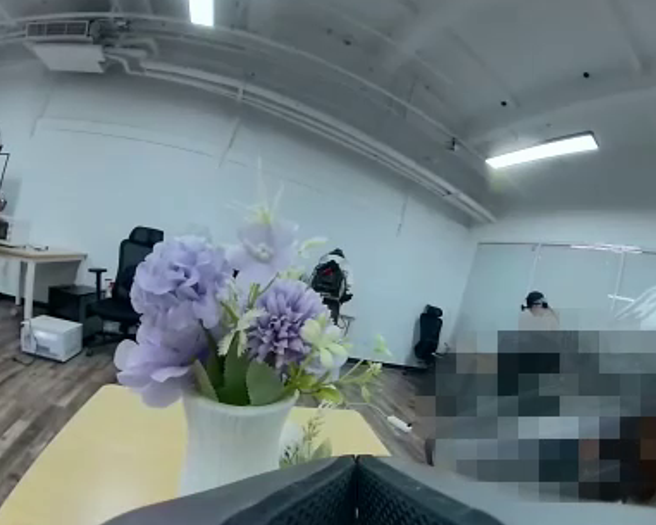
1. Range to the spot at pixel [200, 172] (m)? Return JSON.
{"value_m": 3.201}
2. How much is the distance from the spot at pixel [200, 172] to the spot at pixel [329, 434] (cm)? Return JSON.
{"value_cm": 348.2}
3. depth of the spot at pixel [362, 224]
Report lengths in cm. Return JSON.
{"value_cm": 389.3}
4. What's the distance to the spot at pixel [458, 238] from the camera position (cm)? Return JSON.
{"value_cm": 452.7}
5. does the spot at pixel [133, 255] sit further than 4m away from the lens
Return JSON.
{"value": false}
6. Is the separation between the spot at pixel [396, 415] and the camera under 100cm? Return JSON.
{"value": false}
